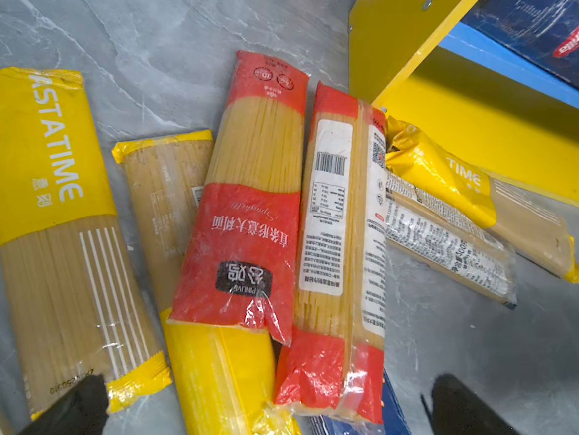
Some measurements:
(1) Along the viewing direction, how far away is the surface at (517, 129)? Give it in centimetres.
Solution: 53 centimetres
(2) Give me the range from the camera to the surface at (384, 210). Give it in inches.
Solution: 13 inches
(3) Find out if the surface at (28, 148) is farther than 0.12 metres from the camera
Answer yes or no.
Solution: Yes
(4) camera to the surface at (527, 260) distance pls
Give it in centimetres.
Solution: 45 centimetres
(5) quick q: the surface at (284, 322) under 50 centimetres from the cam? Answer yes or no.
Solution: Yes
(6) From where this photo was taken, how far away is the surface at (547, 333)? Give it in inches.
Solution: 17 inches
